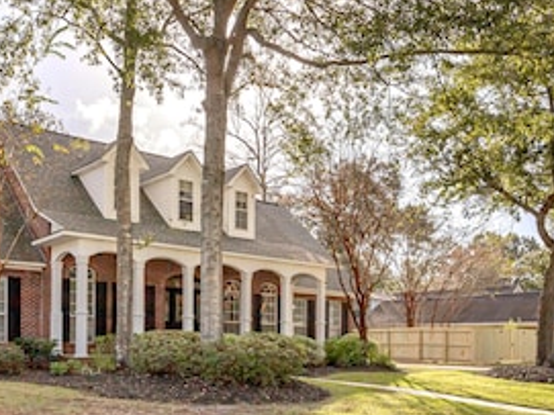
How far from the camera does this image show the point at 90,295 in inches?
671

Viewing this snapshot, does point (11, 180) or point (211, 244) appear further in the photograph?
point (11, 180)

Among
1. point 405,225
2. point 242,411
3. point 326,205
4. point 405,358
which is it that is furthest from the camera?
point 405,358

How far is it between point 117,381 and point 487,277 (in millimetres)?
30345

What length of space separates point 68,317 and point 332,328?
11.3 m

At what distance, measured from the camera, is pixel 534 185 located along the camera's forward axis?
19.3 meters

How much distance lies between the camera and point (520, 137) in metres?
17.6

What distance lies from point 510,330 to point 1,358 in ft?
75.7

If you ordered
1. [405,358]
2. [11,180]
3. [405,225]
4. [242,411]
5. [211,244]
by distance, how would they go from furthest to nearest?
[405,358]
[405,225]
[11,180]
[211,244]
[242,411]

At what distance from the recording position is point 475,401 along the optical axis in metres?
11.2

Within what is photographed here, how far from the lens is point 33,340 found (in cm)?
1406

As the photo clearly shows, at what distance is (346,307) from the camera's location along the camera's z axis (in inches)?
975

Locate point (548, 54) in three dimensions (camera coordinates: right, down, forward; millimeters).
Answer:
(4298, -2363, 10817)

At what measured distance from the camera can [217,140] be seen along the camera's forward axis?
1171cm

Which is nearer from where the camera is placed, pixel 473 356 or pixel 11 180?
pixel 11 180

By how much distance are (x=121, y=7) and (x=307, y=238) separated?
13.6m

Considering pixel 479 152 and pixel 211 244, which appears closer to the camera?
pixel 211 244

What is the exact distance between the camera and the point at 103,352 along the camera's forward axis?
1378cm

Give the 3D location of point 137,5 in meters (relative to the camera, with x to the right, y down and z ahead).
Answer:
(-2.93, -4.08, 12.81)

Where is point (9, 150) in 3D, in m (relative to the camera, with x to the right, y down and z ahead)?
(-6.54, -1.37, 14.21)

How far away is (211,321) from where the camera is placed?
36.4 ft

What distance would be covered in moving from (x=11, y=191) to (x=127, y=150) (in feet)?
18.8

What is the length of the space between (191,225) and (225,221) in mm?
1493
